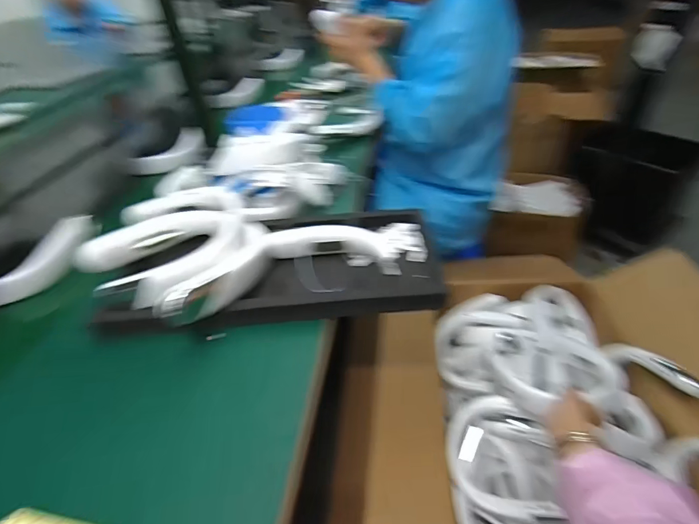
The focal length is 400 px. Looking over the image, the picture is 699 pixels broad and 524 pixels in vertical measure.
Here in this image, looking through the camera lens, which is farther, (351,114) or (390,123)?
(351,114)

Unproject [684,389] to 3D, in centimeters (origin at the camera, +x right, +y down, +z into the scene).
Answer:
(59.7, 22.7, 68.5)

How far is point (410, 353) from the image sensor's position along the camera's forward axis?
1.028m

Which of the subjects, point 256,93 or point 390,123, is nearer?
point 390,123

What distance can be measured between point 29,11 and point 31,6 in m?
0.029

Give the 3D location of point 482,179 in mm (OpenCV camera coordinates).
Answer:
(358, -220, 1057)

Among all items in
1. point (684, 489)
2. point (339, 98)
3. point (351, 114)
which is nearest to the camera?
point (684, 489)

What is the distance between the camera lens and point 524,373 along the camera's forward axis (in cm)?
81.6

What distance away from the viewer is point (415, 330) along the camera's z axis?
1022mm

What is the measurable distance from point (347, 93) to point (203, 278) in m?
1.105

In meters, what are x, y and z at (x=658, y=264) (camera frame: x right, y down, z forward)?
(0.771, 0.005, 0.964)

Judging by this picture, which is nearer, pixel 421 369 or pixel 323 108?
pixel 421 369

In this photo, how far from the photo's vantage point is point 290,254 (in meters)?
0.605

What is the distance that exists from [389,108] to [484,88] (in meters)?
0.233

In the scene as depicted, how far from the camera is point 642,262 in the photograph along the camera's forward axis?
40.18 inches

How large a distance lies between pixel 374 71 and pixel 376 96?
78 mm

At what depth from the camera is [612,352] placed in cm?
79.0

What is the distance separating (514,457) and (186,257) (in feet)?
2.093

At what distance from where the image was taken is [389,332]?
103.5 centimetres

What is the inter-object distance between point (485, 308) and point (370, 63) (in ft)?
2.294

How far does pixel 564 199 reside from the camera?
1596 millimetres

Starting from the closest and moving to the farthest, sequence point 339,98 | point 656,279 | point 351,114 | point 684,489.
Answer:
point 684,489
point 656,279
point 351,114
point 339,98

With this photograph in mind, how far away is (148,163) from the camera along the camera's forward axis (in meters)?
1.016
